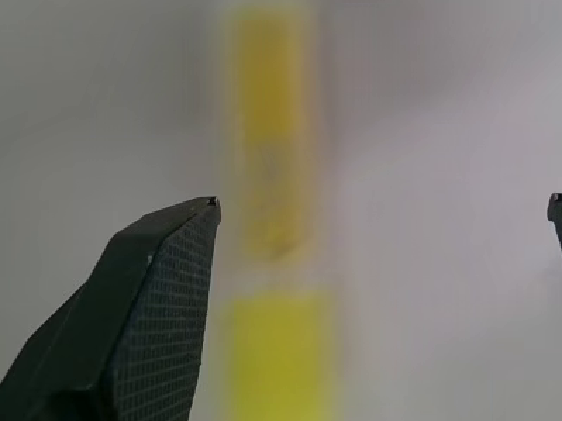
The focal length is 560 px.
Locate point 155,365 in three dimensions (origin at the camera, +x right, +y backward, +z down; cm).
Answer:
(-1.5, -7.2, 1.9)

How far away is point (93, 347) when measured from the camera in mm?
63

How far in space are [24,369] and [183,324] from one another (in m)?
0.024

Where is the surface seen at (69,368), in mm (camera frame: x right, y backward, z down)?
(-22, -61, 16)

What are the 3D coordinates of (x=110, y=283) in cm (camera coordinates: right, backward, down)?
(-2.0, -7.0, 0.9)

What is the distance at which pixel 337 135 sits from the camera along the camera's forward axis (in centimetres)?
14.9

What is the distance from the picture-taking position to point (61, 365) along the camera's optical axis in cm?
6.1

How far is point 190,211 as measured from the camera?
94 millimetres

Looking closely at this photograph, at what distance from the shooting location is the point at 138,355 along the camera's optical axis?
6.7 centimetres

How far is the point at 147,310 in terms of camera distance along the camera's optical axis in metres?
0.069

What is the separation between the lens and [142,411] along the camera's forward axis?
68 mm

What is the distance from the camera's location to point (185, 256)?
8.4cm

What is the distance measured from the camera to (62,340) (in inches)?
2.55
